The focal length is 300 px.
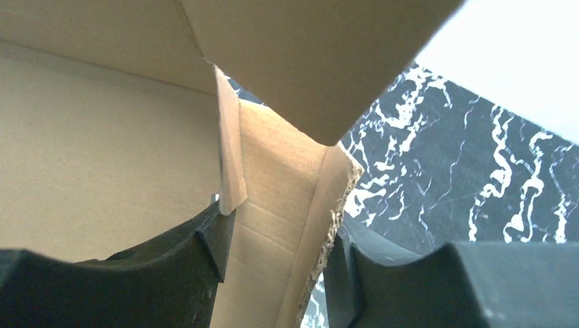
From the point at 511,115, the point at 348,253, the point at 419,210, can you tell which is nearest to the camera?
the point at 348,253

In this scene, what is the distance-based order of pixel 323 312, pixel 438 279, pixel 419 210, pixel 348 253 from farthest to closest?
pixel 419 210, pixel 323 312, pixel 348 253, pixel 438 279

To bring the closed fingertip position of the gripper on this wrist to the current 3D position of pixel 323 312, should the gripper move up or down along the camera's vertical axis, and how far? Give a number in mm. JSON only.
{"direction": "down", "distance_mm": 101}

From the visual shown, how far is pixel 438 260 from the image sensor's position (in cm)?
3.8

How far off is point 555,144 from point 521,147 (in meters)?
0.061

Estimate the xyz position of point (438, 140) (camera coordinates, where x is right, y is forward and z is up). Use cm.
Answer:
(19.0, 37.6, 3.4)

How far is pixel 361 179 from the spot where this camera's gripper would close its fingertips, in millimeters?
194

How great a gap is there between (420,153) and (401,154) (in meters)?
0.026

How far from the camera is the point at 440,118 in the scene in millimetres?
401

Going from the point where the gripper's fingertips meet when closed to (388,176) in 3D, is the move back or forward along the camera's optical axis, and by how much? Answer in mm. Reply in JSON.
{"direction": "forward", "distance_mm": 181}

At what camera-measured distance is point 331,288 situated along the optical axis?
0.107 metres

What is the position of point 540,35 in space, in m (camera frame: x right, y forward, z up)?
(0.315, 0.369, 0.165)

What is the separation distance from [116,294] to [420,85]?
46.7 centimetres

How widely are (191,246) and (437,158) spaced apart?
0.344 meters

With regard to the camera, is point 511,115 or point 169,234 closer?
point 169,234

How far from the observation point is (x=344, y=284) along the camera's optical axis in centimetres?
8.1

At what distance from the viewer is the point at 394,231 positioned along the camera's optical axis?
0.293 m

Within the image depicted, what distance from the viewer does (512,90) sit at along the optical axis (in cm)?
42.3

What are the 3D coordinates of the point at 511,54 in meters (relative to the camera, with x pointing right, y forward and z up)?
(0.301, 0.397, 0.153)

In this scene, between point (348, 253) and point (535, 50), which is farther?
point (535, 50)

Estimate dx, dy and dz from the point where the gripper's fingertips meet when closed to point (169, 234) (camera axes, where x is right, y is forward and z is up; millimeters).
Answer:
(-30, -56, -3)

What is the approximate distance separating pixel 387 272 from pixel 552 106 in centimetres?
51.1

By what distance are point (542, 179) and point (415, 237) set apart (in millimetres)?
214

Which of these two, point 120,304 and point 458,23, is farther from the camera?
point 458,23

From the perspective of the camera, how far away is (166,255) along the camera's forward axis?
0.239 feet

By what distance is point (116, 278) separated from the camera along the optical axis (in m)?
0.047

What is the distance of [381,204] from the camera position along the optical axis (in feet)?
1.013
